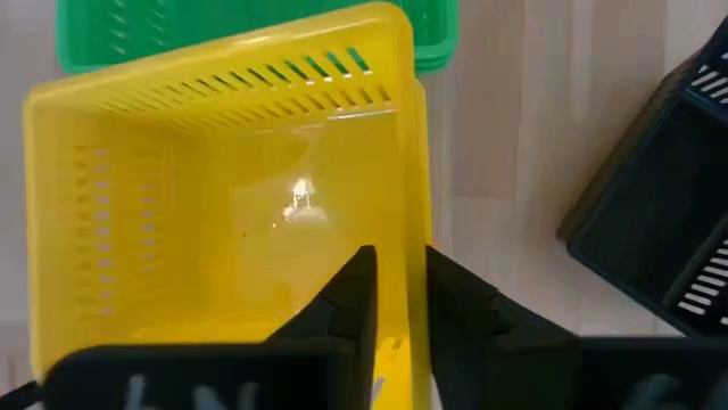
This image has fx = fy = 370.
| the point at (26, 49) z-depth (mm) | 273 |
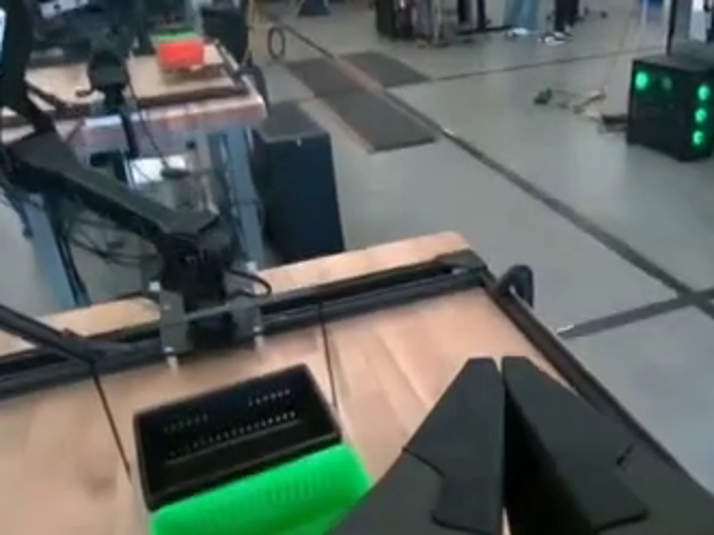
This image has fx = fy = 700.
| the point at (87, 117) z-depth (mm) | 1941 |
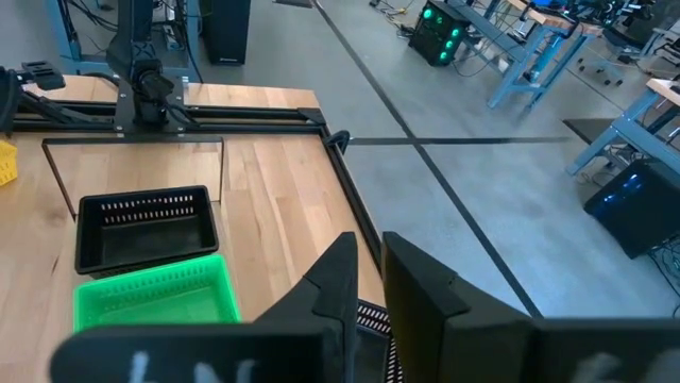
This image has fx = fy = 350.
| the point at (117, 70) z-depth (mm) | 615 |
